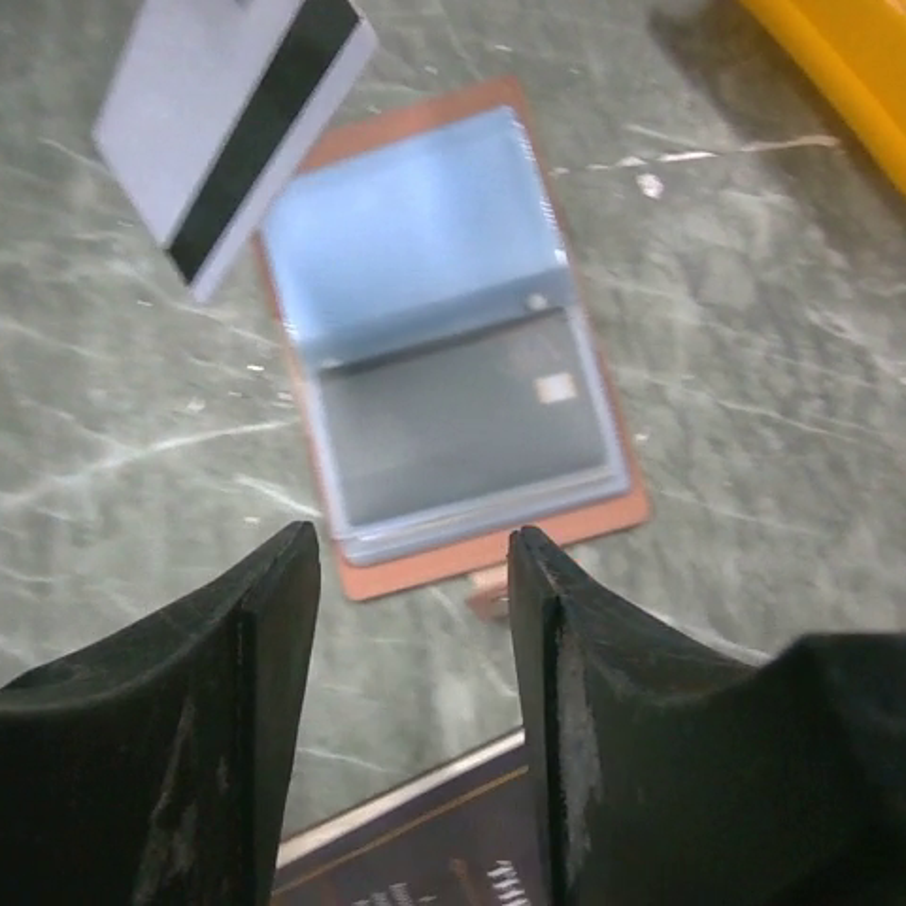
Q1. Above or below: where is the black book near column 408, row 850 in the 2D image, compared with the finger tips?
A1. below

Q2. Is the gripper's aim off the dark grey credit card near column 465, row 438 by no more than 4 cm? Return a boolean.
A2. false

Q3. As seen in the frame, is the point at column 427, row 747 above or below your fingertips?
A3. below

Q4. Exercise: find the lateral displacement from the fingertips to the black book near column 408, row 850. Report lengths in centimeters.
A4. left: 0.7

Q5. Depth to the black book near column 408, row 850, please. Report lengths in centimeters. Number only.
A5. 22.6

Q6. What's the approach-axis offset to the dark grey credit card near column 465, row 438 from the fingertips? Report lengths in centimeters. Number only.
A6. 7.3

